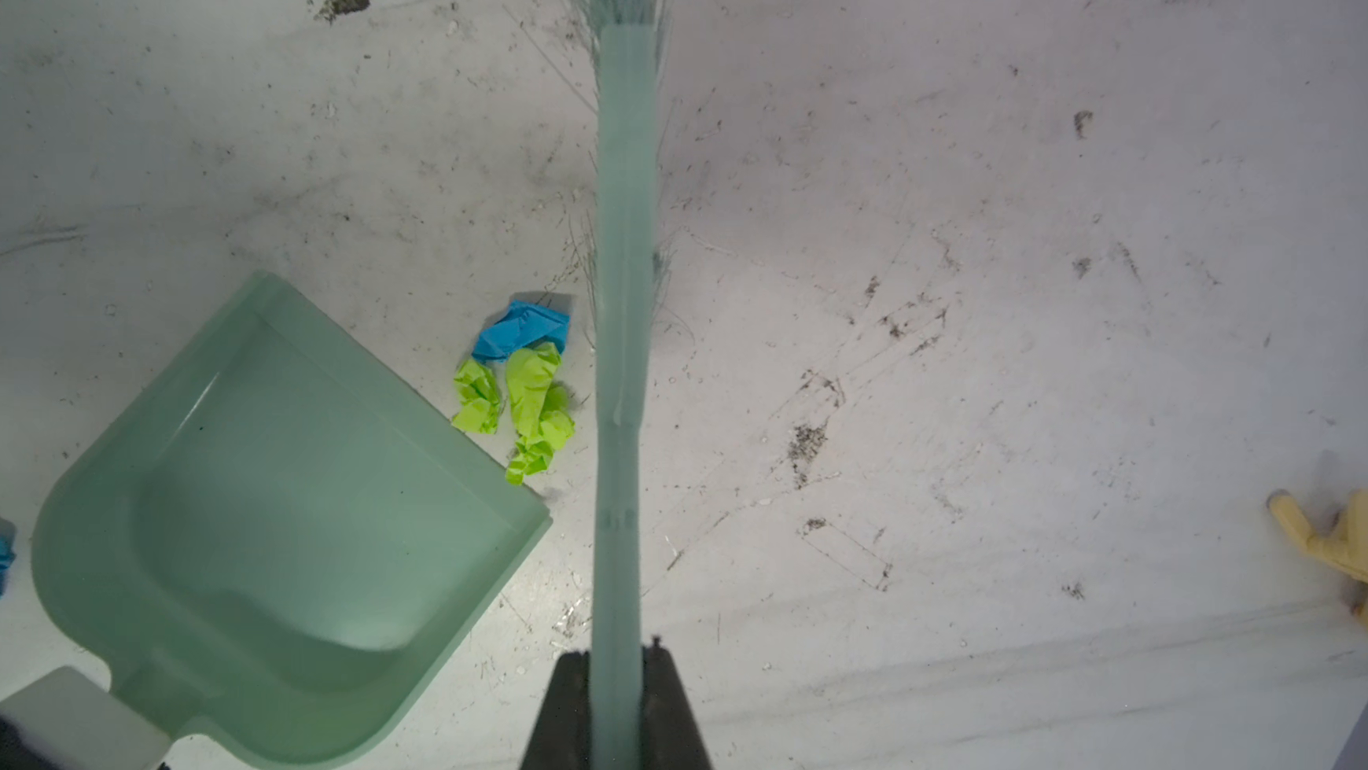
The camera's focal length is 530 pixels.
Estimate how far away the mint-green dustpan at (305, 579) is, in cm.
19.7
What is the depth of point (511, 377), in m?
0.214
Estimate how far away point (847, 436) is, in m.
0.235
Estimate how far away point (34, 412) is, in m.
0.208
